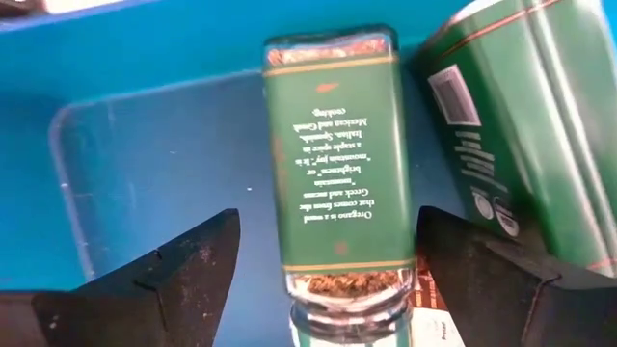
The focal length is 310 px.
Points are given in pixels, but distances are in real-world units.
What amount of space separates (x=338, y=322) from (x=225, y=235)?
0.04m

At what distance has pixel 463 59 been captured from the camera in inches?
3.30

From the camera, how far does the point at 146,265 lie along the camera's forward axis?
6.7 cm

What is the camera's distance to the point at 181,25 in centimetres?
8.7

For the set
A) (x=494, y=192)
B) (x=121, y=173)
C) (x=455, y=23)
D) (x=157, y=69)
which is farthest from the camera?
(x=121, y=173)

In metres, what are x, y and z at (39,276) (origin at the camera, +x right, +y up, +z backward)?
(-0.116, -0.045, -0.135)

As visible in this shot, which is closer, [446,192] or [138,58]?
[138,58]

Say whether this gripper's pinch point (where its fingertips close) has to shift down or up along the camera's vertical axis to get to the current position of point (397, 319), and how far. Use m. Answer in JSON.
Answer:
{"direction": "down", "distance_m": 0.028}

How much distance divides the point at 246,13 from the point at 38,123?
12.0 centimetres

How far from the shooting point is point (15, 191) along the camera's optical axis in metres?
0.13

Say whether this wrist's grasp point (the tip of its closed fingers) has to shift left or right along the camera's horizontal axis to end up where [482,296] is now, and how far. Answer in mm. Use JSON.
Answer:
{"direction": "right", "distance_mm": 32}

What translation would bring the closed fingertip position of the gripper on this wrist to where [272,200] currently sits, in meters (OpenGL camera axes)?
(-0.027, 0.006, -0.035)

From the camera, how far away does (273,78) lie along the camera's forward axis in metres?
0.09

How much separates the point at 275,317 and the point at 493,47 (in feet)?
0.47

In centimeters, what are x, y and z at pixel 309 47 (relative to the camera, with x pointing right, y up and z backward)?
(0.1, 3.5, -8.7)

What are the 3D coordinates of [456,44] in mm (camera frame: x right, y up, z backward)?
(40, 34, -84)

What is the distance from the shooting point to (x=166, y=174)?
0.15 metres

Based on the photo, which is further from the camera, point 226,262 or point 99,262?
point 99,262

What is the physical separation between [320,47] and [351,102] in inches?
0.68

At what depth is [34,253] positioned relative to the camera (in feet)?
0.44

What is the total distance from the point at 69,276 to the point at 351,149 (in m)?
0.15

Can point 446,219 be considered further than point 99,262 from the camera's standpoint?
No

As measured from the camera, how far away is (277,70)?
8.9 centimetres

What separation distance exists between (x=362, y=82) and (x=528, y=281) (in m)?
0.06

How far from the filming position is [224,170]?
0.14 m

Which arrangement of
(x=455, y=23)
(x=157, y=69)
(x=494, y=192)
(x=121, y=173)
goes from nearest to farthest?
(x=455, y=23) → (x=494, y=192) → (x=157, y=69) → (x=121, y=173)

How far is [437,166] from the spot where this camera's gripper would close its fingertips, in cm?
5.7
